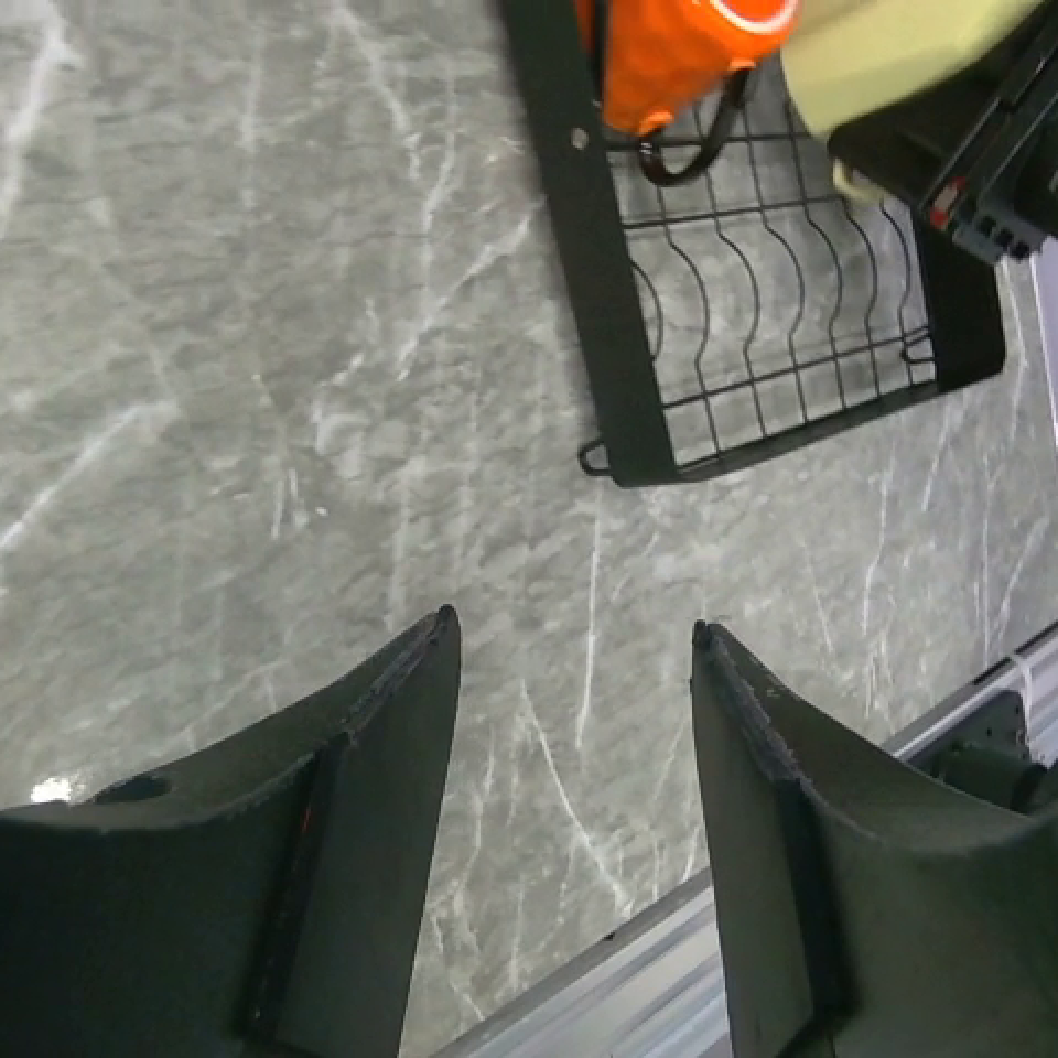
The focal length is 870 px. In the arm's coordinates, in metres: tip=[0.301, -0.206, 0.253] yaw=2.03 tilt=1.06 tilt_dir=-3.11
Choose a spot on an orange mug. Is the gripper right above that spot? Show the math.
Orange mug: pixel (664, 54)
Going straight down, the gripper lands at: (244, 594)
Gap right in the image ≈ 0.138 m
Gap up in the image ≈ 0.226 m
Image right, in the arm's axes = (cos(yaw), sin(yaw)) = (cos(2.03), sin(2.03)) = (-0.443, 0.896)
Image up, in the arm's axes = (-sin(yaw), cos(yaw)) = (-0.896, -0.443)
Move = gap right × image right + gap up × image up = 0.138 × (-0.443, 0.896) + 0.226 × (-0.896, -0.443) = (-0.264, 0.024) m
Goal = tip + move = (0.301, -0.206) + (-0.264, 0.024) = (0.037, -0.182) m
Distance to move = √((-0.264)² + 0.024²) = 0.265 m
Lined up (within 0.02 m)? 0.265 ≥ 0.02, so no
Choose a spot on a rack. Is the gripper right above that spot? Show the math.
Rack: pixel (761, 314)
Going straight down, the gripper lands at: (244, 594)
Gap right in the image ≈ 0.281 m
Gap up in the image ≈ 0.161 m
Image right, in the arm's axes = (cos(yaw), sin(yaw)) = (cos(2.03), sin(2.03)) = (-0.443, 0.896)
Image up, in the arm's axes = (-sin(yaw), cos(yaw)) = (-0.896, -0.443)
Move = gap right × image right + gap up × image up = 0.281 × (-0.443, 0.896) + 0.161 × (-0.896, -0.443) = (-0.269, 0.180) m
Goal = tip + move = (0.301, -0.206) + (-0.269, 0.180) = (0.032, -0.026) m
Distance to move = √((-0.269)² + 0.180²) = 0.324 m
Lined up (within 0.02 m)? 0.324 ≥ 0.02, so no
